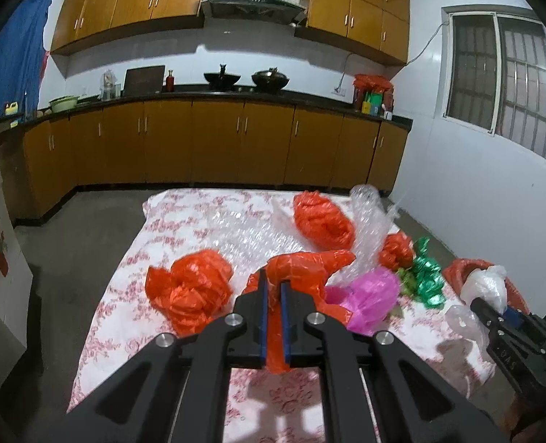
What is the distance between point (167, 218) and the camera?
39.6 cm

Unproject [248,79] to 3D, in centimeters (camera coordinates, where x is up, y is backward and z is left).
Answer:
(132.4, -175.8, 23.3)

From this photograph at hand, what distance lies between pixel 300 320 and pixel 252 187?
175.7cm

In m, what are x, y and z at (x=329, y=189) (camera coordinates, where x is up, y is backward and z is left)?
(0.286, -1.944, -0.510)

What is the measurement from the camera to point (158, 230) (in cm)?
35.8

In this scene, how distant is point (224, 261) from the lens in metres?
0.254

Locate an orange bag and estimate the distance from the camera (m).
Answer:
(304, 271), 0.127 m

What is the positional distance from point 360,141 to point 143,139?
5.780 feet

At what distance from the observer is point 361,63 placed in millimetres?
1819

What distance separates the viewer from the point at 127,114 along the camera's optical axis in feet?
4.081

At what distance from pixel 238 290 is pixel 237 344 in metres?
0.200

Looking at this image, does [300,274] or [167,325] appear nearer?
[300,274]

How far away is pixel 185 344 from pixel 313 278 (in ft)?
0.271

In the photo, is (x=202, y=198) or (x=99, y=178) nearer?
(x=202, y=198)

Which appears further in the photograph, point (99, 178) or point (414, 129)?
point (414, 129)

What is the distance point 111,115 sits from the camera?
3.950ft

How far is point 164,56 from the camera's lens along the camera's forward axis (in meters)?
1.453

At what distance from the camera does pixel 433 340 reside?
0.680ft

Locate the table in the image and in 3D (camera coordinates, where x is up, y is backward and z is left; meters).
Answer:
[159, 239], at (-0.029, -0.337, 0.190)
